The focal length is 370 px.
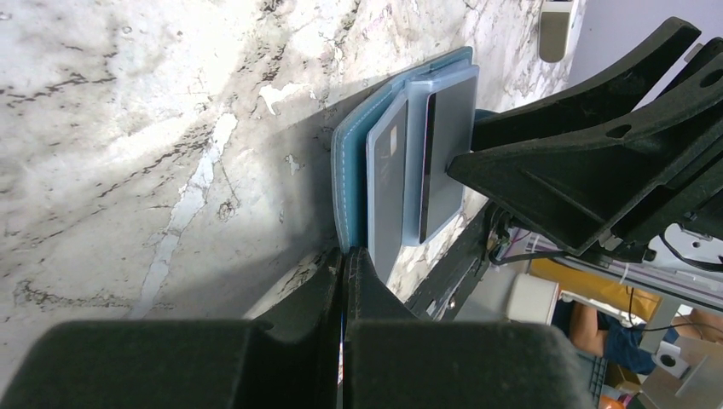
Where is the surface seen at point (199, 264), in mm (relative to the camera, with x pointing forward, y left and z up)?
(112, 50, -17)

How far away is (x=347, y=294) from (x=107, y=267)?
59mm

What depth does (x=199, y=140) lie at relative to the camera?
0.100 metres

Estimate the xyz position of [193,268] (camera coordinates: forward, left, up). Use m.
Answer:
(0.110, 0.051, -0.018)

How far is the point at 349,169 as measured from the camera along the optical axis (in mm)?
123

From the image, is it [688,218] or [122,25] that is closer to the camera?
[122,25]

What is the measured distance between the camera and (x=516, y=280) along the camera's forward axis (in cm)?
78.1

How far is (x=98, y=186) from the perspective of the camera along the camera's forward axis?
0.082 m

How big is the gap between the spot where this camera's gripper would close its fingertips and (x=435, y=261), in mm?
170

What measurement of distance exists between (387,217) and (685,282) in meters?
0.760

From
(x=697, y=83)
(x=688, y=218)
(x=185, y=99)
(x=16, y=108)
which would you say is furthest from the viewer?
(x=688, y=218)

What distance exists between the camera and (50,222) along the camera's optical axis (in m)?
0.077

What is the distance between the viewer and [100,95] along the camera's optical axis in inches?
3.04

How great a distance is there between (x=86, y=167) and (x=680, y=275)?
875 millimetres

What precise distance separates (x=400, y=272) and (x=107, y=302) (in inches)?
7.07

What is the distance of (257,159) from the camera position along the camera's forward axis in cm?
11.8

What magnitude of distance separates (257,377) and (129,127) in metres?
0.073

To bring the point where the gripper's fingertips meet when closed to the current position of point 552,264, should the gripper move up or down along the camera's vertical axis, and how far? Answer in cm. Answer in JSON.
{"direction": "down", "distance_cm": 10.4}

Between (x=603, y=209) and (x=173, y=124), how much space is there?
0.612 feet

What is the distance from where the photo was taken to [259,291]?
13.7 centimetres

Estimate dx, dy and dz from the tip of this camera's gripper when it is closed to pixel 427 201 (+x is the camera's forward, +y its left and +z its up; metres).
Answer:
(0.050, -0.041, 0.023)

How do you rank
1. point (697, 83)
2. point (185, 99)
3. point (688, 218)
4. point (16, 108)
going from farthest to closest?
point (688, 218) > point (697, 83) > point (185, 99) > point (16, 108)

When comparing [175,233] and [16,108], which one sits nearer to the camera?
[16,108]

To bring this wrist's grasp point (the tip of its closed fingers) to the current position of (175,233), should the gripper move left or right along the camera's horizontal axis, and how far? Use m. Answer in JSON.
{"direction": "left", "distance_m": 0.045}

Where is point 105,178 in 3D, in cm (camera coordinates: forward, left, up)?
(8.3, 5.9, 0.7)

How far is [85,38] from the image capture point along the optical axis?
0.072 m

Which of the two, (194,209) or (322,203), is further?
(322,203)
